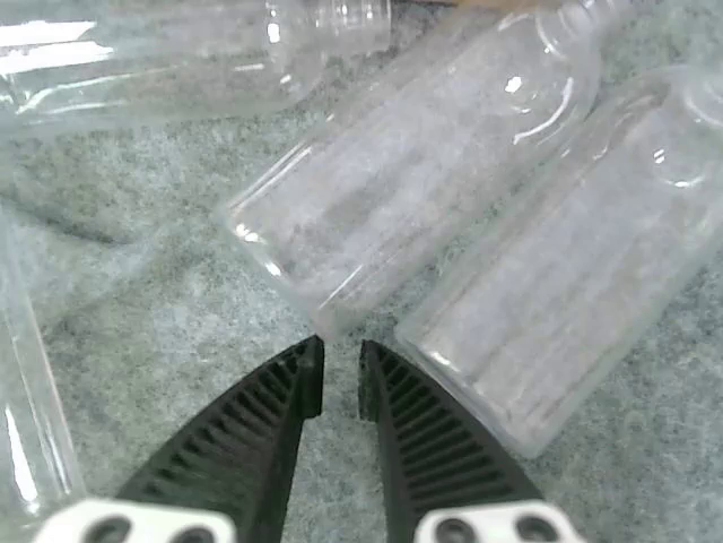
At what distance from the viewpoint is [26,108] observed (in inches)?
5.55

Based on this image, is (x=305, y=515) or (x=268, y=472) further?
(x=305, y=515)

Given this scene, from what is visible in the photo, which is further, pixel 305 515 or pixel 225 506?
pixel 305 515

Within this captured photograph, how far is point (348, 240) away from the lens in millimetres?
139

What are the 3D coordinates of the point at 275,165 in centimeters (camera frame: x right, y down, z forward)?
(-2.7, -3.0, 14.2)

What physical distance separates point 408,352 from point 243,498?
2.57 inches

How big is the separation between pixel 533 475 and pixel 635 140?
98 mm

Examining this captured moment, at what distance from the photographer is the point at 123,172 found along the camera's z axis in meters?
0.141

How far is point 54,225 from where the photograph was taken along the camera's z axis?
5.44 inches

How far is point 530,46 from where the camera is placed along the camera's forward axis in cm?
15.0

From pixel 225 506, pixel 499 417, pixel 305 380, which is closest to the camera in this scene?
pixel 225 506

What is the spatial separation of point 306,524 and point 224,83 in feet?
0.394

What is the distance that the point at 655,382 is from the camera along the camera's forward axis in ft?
0.457

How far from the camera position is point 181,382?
13.3 centimetres

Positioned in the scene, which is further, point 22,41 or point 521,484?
point 22,41

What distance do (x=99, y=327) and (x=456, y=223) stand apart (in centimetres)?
10.0

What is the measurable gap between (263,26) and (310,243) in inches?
2.53

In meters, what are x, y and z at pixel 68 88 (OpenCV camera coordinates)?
(-0.085, -0.051, 0.142)

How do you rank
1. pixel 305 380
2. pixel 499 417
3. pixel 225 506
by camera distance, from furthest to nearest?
pixel 499 417
pixel 305 380
pixel 225 506

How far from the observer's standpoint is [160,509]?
75mm

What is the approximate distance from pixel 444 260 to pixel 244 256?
0.055m

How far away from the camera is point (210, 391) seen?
0.133 meters

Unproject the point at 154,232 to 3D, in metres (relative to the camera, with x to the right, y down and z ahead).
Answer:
(-0.059, -0.011, 0.139)
